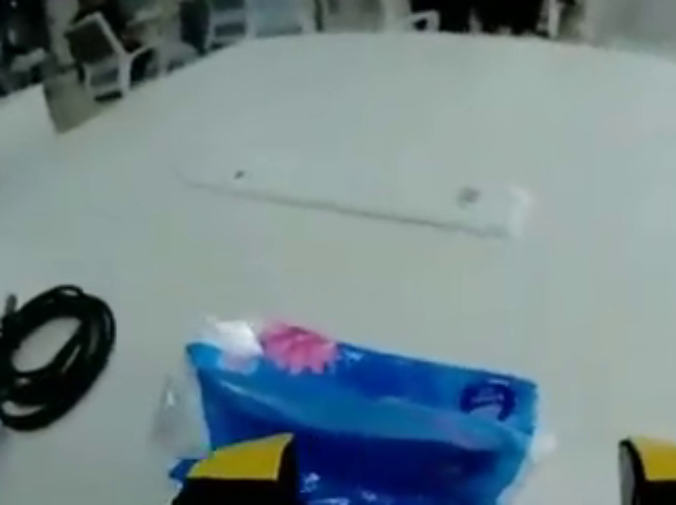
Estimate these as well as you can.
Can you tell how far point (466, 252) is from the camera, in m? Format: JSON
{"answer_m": 0.255}

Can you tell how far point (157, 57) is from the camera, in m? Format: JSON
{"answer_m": 2.387}

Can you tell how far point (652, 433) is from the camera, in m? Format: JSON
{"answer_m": 0.140}

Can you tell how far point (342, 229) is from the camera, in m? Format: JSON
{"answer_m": 0.295}

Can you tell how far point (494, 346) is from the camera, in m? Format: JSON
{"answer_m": 0.198}

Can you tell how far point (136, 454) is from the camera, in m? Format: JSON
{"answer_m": 0.186}

